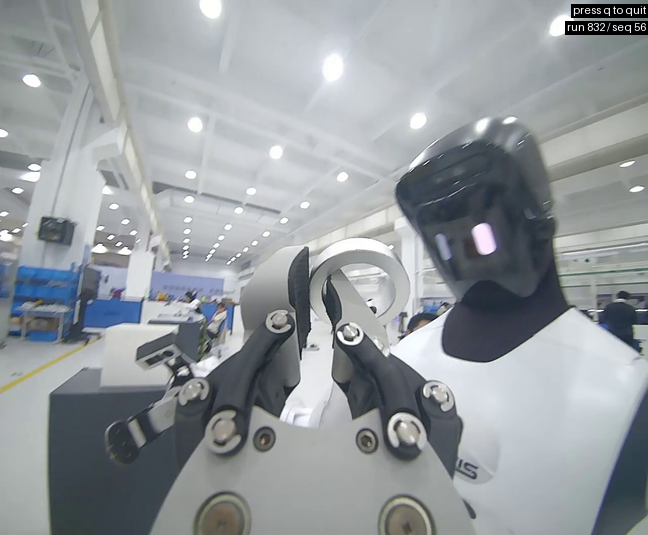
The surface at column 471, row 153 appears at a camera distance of twenty-five centimetres.
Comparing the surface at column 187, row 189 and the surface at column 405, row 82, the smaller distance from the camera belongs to the surface at column 405, row 82.
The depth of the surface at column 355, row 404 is nine centimetres.
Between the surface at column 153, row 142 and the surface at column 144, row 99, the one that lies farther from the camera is the surface at column 153, row 142.
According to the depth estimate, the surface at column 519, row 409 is twenty-one centimetres from the camera.
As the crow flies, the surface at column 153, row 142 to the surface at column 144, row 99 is one hundred thirteen centimetres.
